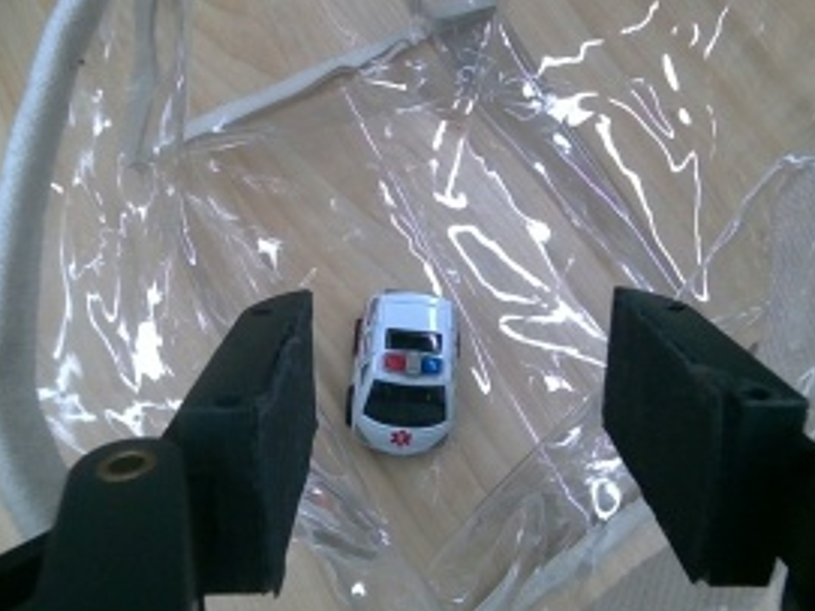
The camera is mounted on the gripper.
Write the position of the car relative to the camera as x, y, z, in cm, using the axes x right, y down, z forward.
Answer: 0.0, 1.9, 23.5
